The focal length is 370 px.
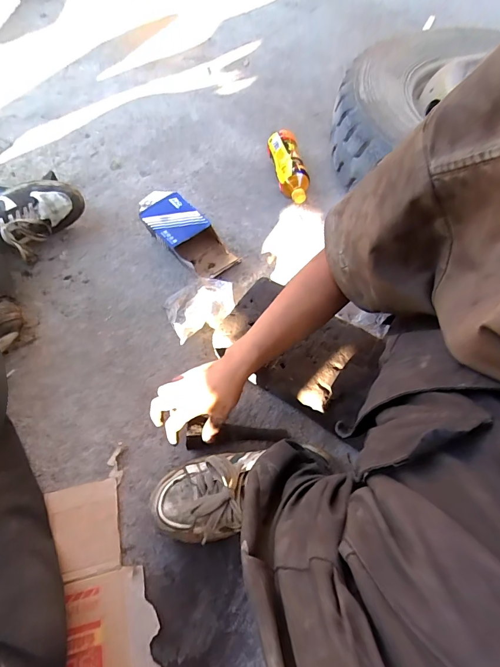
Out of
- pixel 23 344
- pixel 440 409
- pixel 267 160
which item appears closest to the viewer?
pixel 440 409

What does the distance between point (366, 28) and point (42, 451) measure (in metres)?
1.43

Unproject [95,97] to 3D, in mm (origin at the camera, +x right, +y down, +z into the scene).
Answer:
(-448, -681, 1056)

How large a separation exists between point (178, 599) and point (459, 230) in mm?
547

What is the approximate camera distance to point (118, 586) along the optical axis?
48.8 centimetres

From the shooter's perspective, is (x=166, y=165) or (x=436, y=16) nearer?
(x=166, y=165)

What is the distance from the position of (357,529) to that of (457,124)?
266mm

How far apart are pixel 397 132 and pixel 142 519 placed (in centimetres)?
80.3

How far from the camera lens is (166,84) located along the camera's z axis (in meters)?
1.04

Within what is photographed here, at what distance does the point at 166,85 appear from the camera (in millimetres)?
1038

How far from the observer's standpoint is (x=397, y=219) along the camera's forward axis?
304 mm

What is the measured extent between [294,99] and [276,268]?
572 millimetres

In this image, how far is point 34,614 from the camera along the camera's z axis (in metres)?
0.41

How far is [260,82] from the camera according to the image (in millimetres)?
1029

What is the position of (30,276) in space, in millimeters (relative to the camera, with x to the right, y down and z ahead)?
(-436, -114, 727)

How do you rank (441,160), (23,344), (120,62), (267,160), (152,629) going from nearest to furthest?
1. (441,160)
2. (152,629)
3. (23,344)
4. (267,160)
5. (120,62)

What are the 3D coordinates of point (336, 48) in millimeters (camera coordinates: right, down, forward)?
(260, -854, 1094)

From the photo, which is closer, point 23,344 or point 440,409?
point 440,409

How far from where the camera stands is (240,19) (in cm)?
112.6

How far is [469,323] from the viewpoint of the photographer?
0.24 meters

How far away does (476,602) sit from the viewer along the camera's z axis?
13.4cm

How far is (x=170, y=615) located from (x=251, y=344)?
37.0 centimetres

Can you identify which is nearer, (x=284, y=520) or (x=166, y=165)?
(x=284, y=520)
